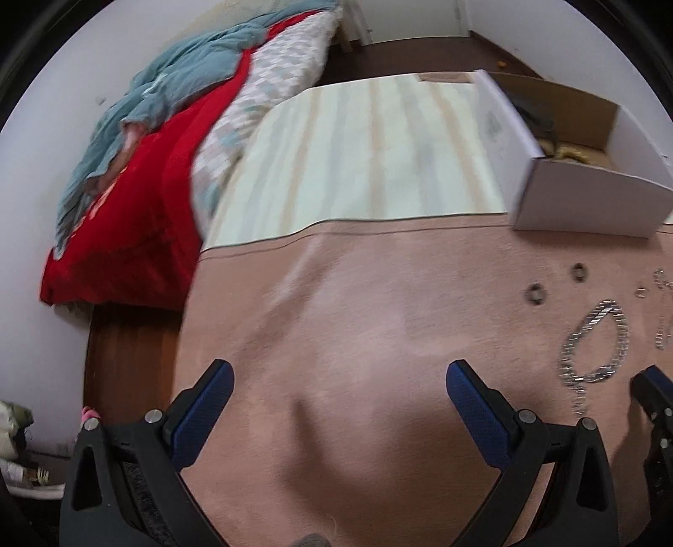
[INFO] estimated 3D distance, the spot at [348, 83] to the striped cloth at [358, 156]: 7 in.
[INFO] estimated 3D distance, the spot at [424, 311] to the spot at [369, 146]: 7 in.
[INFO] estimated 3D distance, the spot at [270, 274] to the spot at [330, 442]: 5 in.
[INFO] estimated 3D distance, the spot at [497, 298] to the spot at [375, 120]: 9 in.
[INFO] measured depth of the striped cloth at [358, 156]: 9 in.
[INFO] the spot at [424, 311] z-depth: 6 in.
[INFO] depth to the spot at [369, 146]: 9 in.
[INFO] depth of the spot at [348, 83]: 12 in.
